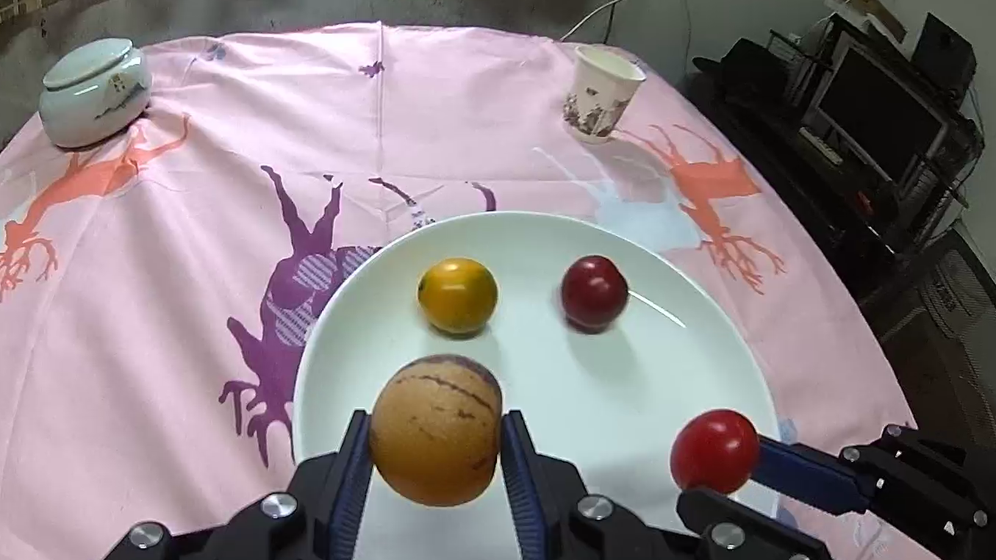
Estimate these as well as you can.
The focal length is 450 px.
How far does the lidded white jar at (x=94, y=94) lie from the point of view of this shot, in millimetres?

308mm

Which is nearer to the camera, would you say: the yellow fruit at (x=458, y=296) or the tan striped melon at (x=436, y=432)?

the tan striped melon

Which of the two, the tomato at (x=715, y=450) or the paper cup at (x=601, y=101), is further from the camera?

the paper cup

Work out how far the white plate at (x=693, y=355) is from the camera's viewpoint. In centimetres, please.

24.8cm

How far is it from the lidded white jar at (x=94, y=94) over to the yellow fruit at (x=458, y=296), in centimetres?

40.5cm

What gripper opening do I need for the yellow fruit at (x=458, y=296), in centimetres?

4.0cm

